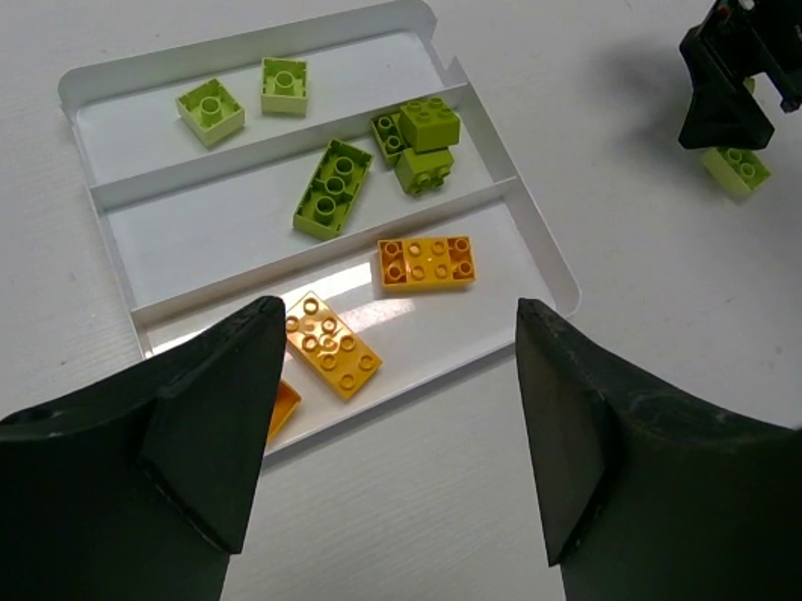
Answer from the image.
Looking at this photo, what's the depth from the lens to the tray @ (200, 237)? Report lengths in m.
0.381 m.
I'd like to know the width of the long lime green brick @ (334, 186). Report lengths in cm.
My estimate is 3.1 cm.
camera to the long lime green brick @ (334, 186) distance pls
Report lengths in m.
0.404 m from the camera.
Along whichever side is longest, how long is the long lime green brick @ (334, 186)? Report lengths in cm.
I'd say 6.8 cm.
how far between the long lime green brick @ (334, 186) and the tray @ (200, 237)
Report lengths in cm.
Around 9.3 cm.
